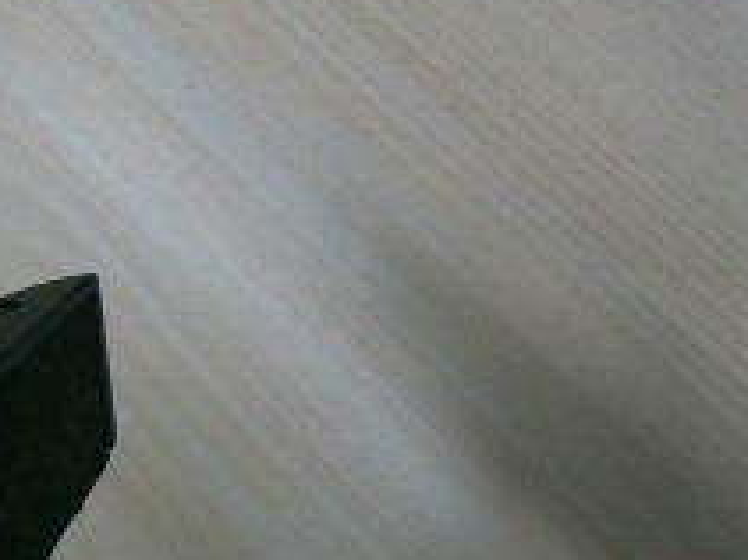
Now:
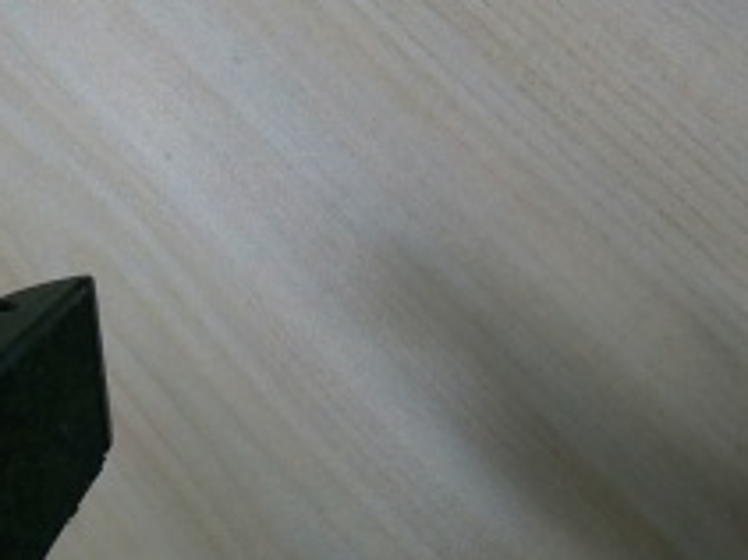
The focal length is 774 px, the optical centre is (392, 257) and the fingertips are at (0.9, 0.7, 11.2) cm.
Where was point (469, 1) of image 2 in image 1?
[403, 32]
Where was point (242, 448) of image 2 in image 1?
[197, 449]
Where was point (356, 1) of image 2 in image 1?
[300, 33]
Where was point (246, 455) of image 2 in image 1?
[201, 456]
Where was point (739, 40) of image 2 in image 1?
[639, 65]
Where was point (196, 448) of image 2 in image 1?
[153, 451]
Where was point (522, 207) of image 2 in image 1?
[454, 217]
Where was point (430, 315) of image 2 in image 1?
[372, 318]
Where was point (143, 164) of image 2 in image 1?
[102, 184]
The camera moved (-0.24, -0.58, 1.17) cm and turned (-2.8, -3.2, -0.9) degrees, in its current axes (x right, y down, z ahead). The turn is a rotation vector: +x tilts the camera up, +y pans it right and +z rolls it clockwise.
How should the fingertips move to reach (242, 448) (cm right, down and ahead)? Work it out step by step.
Match in image 1: (197, 449)
Lens distortion: small
Corrected for the turn = (197, 449) rotated by (2.8, 3.2, 0.9) degrees = (242, 405)
Shift in y = 405 - 448 = -43 px
Pixels from centre = 405 - 257 = 148 px
Depth = (focal length × move down - pixels from centre × move ahead) / shift = (774 × (-0.58) - 148 × 1.17) / (-43) = (-448.92 - 173.16) / (-43) = -622.08 / (-43) = 14.5 cm
Right of the camera = (x - centre x) × depth / focal length = (242 - 392) × 14.5 / 774 = -2.8 cm
Down from the camera = (y - centre y) × depth / focal length = (448 - 257) × 14.5 / 774 = 3.6 cm
From the fingertips = (right, down, depth) - fingertips = (-2.8, 3.6, 14.5) - (0.9, 0.7, 11.2) = (-3.7, 2.9, 3.3) cm
Would the fingertips close on that exact spot? no
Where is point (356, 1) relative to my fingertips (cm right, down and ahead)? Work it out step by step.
Match in image 1: (300, 33)
Lens distortion: small
Corrected for the turn = (300, 33) rotated by (2.8, 3.2, 0.9) degrees = (346, -8)
Shift in x = 346 - 356 = -10 px
Pixels from centre = 346 - 392 = -46 px
Depth = (focal length × move right - pixels from centre × move ahead) / shift = (774 × (-0.24) - (-46) × 1.17) / (-10) = (-185.76 - (-53.82)) / (-10) = -131.94 / (-10) = 13.2 cm
Right of the camera = (x - centre x) × depth / focal length = (356 - 392) × 13.2 / 774 = -0.6 cm
Down from the camera = (y - centre y) × depth / focal length = (1 - 257) × 13.2 / 774 = -4.4 cm
From the fingertips = (right, down, depth) - fingertips = (-0.6, -4.4, 13.2) - (0.9, 0.7, 11.2) = (-1.5, -5.1, 2.0) cm
Would the fingertips close on that exact spot? no
